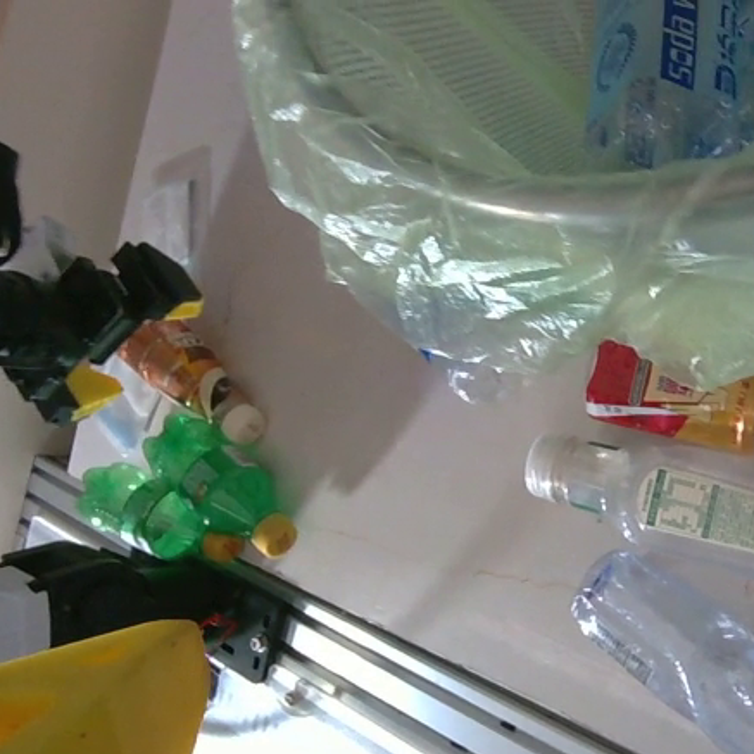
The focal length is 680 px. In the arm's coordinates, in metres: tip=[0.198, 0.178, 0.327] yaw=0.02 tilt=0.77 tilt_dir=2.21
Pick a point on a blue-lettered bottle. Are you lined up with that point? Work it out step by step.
Blue-lettered bottle: at (661, 69)
Spot straight below the gripper: (752, 551)
Offset right in the picture ≈ -0.014 m
Offset up in the picture ≈ 0.196 m
Picture right, in the arm's axes = (cos(yaw), sin(yaw)) = (cos(0.02), sin(0.02)) = (1.000, 0.020)
Picture up, in the arm's axes = (-sin(yaw), cos(yaw)) = (-0.020, 1.000)
Move = offset right × picture right + offset up × picture up = -0.014 × (1.000, 0.020) + 0.196 × (-0.020, 1.000) = (-0.018, 0.196) m
New position = tip + move = (0.198, 0.178) + (-0.018, 0.196) = (0.180, 0.374) m
Length of the move = √((-0.018)² + 0.196²) = 0.197 m
Lined up (within 0.02 m)? 0.197 ≥ 0.02, so no
